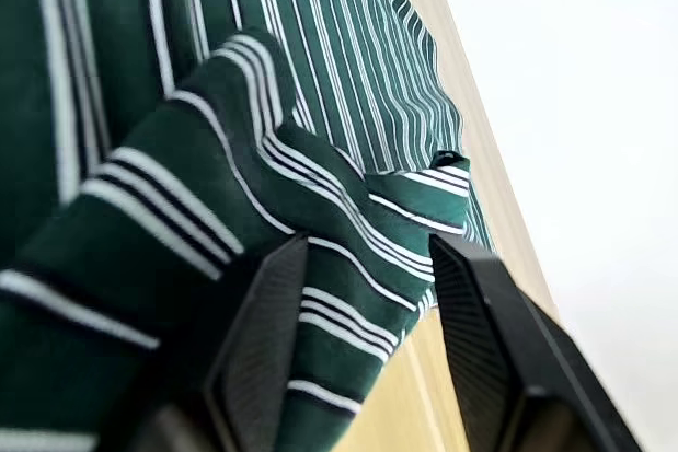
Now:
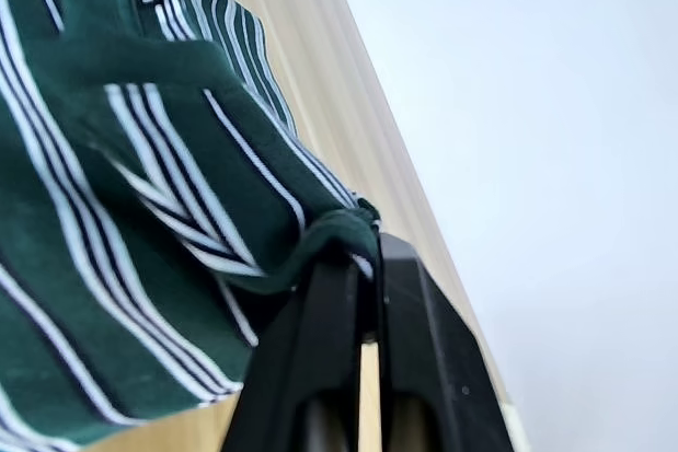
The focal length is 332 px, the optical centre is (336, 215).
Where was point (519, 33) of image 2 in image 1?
[673, 7]
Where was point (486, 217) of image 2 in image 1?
[612, 200]
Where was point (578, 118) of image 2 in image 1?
out of view
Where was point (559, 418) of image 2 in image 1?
[659, 406]
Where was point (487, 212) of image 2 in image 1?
[614, 195]
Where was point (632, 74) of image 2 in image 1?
out of view
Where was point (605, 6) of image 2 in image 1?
out of view
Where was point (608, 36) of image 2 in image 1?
out of view
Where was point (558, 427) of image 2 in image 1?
[657, 414]
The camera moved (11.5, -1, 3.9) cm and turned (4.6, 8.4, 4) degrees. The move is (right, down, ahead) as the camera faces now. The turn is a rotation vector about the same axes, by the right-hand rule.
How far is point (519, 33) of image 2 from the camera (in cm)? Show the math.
Match in image 1: (673, 7)
Lens distortion: too large to triangulate
Depth by eye ≈ 53.4 cm
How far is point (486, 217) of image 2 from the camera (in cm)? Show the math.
Match in image 1: (612, 200)
Lens distortion: small
With the camera's turn undone = (612, 200) rotated by (-4.6, -8.4, -4) degrees = (537, 211)
Parallax in x = 537 - 486 = 51 px
Pixels from centre = 537 - 336 = 201 px
Depth = (focal length × move right - pixels from centre × move ahead) / parallax = (332 × 11.5 - 201 × 3.9) / 51 = (3818 - 783.9) / 51 = 3034.1 / 51 = 59.5 cm
